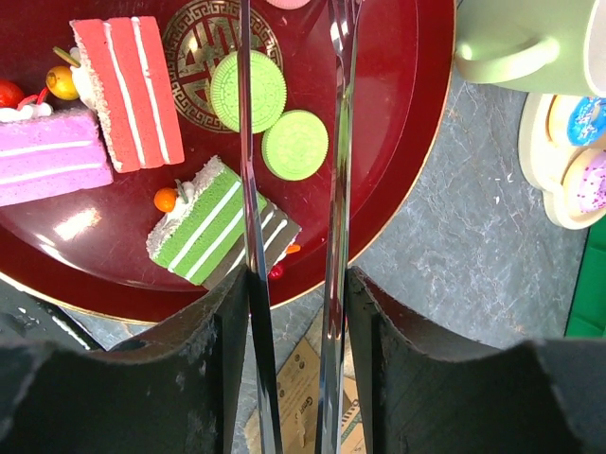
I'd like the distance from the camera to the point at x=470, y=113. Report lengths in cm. 31.2 cm
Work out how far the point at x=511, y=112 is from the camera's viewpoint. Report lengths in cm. 33.5 cm
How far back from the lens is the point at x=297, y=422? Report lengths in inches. 10.8 in
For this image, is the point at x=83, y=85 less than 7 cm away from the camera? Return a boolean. false
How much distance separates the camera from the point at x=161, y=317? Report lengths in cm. 21.9 cm
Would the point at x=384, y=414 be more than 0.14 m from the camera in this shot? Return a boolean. false
